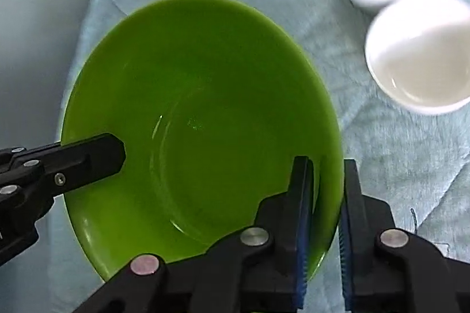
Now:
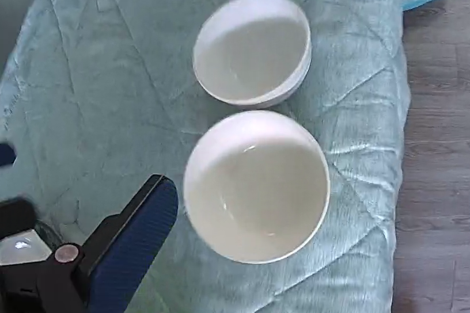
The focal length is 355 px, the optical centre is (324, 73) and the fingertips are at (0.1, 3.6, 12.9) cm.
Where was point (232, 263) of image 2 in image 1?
[417, 143]
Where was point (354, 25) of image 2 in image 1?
out of view
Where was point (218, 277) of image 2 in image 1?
[405, 165]
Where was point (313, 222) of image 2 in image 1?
out of view
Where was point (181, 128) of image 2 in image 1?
[324, 51]
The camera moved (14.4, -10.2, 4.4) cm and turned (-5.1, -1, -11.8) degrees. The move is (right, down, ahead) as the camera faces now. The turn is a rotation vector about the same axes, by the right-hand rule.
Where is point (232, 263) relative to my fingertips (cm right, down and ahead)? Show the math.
In image 1: (417, 143)
Lens distortion: too large to triangulate
Estimated depth ≈ 24.5 cm
Right of the camera ≈ -7.3 cm
Down from the camera ≈ 15.1 cm
From the fingertips = (right, down, depth) - fingertips = (-7.3, 15.1, 24.5) - (0.1, 3.6, 12.9) = (-7.4, 11.5, 11.6) cm
Would closing now pinch that exact spot? no
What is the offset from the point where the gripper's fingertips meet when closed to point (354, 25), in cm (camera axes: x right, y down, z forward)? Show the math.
In image 1: out of view, so can't triangulate
Estimated depth ≈ 31.8 cm
Right of the camera = (x - centre x) * depth / focal length = (354 - 324) * 31.8 / 355 = 2.7 cm
Down from the camera = (y - centre y) * depth / focal length = (25 - 73) * 31.8 / 355 = -4.3 cm
From the fingertips = (right, down, depth) - fingertips = (2.7, -4.3, 31.8) - (0.1, 3.6, 12.9) = (2.6, -7.9, 18.9) cm
Would closing now pinch that exact spot? no
